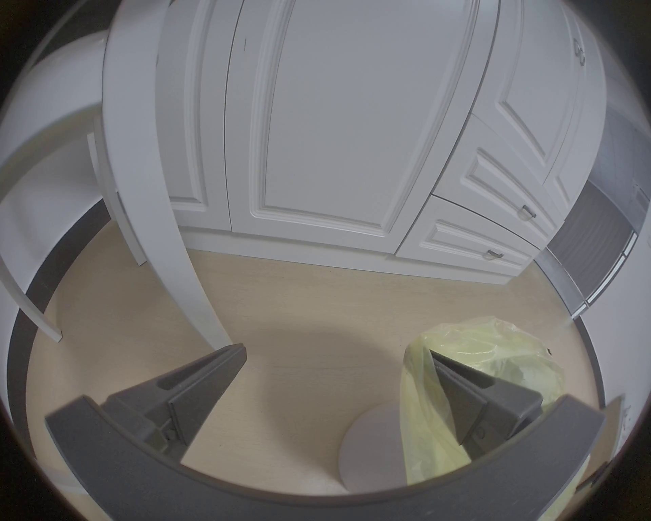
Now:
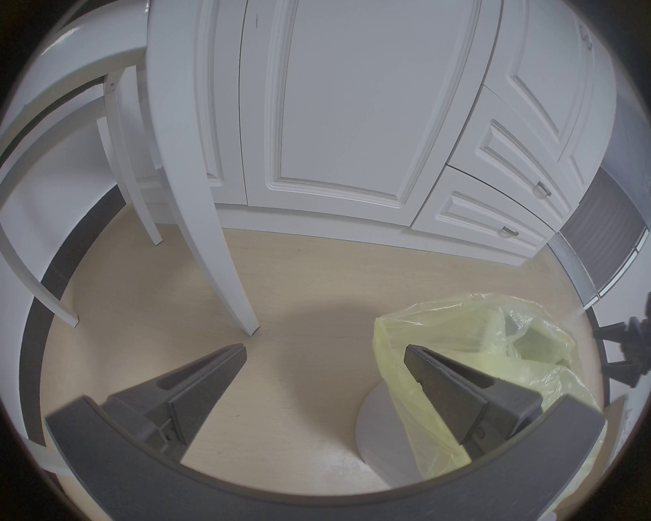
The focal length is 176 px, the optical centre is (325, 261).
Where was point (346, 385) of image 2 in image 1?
[328, 416]
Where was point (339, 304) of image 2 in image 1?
[321, 334]
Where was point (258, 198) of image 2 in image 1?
[242, 225]
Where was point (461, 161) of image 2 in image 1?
[446, 190]
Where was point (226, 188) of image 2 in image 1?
[210, 213]
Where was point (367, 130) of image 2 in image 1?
[352, 161]
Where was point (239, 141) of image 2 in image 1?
[224, 168]
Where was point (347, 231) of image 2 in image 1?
[332, 258]
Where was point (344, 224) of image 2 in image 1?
[328, 252]
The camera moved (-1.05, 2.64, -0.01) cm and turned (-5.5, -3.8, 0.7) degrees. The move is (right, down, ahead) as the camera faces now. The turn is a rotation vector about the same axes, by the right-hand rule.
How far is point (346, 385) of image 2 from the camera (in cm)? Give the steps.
Same point in image 1: (328, 416)
Lens distortion: too large to triangulate
Depth ≈ 25.3 cm
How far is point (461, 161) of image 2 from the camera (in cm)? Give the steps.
Same point in image 1: (446, 190)
Lens distortion: too large to triangulate
Depth ≈ 27.8 cm
